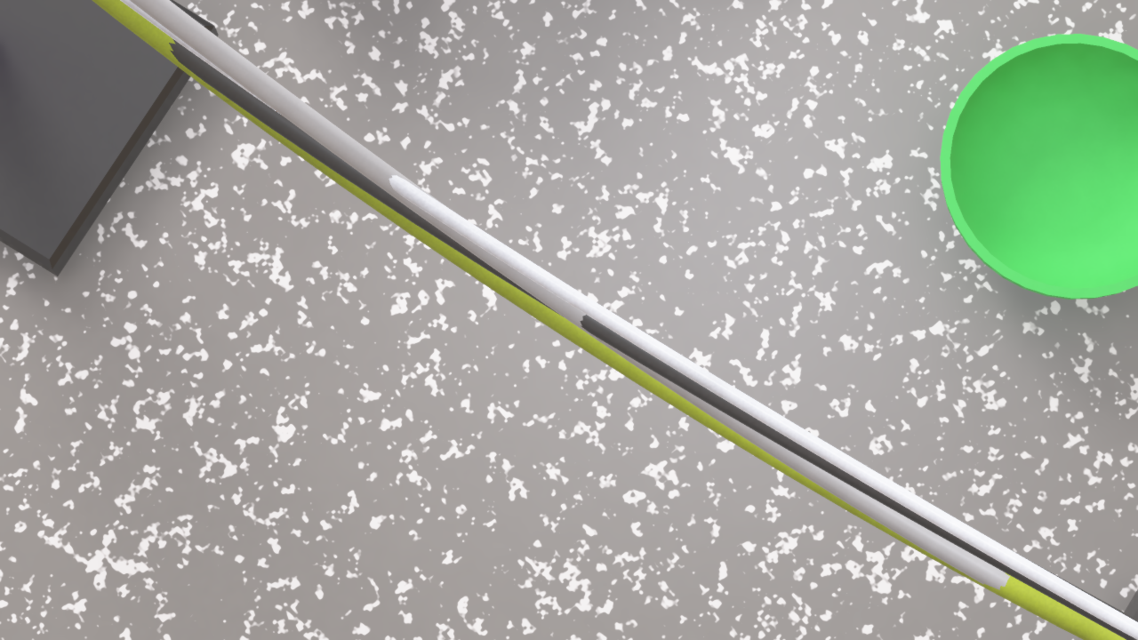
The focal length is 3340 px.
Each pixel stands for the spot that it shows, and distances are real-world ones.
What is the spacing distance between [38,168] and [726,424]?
28.0cm

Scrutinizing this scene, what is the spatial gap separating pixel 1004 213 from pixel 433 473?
19.4 centimetres

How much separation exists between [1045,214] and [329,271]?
22.3cm

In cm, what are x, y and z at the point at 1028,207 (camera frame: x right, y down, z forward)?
(14.2, -3.5, 103.8)

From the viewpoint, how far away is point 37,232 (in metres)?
1.027

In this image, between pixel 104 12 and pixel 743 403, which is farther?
pixel 104 12

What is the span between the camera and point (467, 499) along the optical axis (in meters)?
1.026

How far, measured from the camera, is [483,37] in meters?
1.053

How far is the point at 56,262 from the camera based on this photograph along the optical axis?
1.027 meters

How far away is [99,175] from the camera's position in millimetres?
1030

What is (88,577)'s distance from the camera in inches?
40.23

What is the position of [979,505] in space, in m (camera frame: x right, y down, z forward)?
(0.126, 0.057, 1.024)

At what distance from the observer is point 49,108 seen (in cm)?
103.4

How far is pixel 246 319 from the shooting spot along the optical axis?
103.7 centimetres

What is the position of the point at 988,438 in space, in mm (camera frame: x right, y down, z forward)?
(129, 36, 1028)

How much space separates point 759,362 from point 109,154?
0.691 ft

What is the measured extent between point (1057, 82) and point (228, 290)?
0.265 metres

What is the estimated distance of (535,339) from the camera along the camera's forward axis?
1035mm

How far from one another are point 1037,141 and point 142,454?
0.294 meters

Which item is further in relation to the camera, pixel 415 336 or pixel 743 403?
pixel 415 336
